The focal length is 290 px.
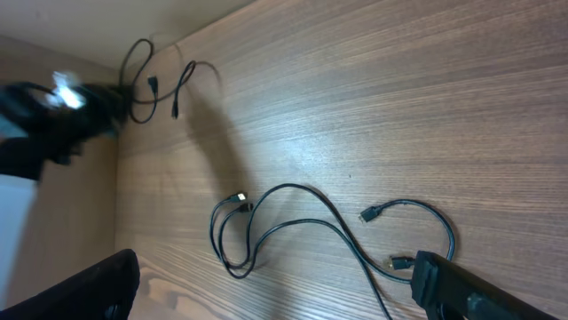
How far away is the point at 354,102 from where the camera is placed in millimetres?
425

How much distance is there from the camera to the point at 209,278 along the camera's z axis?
0.598m

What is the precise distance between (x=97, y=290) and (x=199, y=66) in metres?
0.654

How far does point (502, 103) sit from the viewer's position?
318 millimetres

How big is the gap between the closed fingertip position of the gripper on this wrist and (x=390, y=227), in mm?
328

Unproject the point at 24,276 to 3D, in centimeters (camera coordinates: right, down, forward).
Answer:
(-63.8, 29.2, 71.0)

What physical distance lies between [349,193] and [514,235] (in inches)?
7.58

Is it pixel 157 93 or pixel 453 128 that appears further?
pixel 157 93

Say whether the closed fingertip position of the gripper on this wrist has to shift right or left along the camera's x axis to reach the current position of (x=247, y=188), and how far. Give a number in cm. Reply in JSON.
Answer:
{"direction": "left", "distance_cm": 6.4}

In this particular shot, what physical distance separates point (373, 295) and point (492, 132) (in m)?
0.254

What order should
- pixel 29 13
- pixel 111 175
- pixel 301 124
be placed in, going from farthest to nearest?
1. pixel 111 175
2. pixel 29 13
3. pixel 301 124

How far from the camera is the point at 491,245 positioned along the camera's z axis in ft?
1.039

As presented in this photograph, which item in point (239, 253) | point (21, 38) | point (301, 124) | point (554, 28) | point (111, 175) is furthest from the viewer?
point (111, 175)

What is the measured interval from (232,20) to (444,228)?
0.539 metres

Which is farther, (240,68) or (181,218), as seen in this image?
(181,218)

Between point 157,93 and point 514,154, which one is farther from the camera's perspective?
point 157,93

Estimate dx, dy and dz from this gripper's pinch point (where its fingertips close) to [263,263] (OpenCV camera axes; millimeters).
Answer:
(-32, 151, 417)

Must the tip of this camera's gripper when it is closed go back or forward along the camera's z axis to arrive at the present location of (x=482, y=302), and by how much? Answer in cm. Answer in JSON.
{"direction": "back", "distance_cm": 2.9}

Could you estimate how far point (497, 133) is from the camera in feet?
1.047

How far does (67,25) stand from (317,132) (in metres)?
0.632

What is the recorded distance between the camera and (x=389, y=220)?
385mm

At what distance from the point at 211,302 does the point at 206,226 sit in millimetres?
155

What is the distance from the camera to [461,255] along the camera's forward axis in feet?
1.093

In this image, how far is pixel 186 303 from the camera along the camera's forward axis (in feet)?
2.094

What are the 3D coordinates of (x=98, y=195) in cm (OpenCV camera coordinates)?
(-54.1, 10.7, 85.0)

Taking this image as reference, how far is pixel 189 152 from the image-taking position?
2.175 ft

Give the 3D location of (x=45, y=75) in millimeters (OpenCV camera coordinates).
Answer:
(-621, -222, 752)
